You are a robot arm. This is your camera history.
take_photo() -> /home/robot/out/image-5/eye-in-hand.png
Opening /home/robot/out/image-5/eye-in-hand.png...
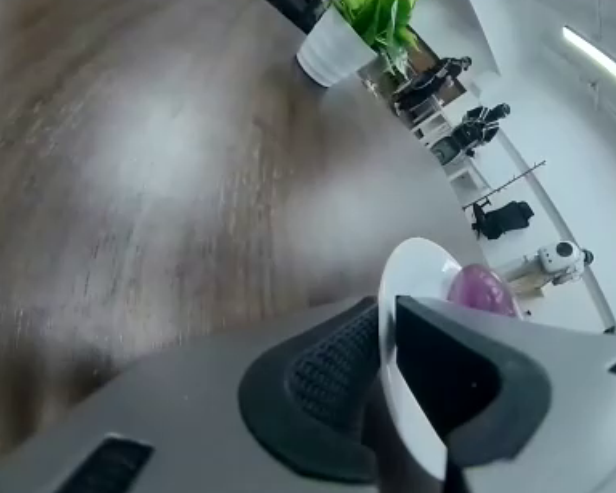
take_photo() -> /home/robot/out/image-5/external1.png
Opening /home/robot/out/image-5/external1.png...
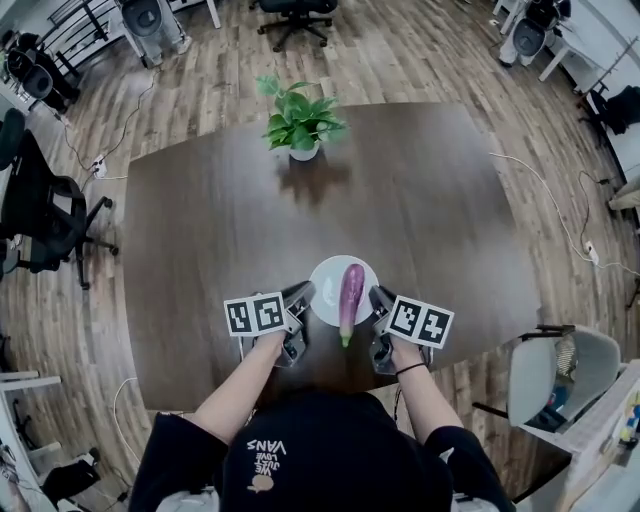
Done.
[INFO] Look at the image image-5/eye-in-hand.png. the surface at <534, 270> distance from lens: 224cm.
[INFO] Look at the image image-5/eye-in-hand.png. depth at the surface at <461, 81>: 325cm.
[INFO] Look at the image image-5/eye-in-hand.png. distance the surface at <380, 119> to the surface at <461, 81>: 478cm.
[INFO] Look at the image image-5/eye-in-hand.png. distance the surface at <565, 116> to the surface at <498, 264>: 266cm.
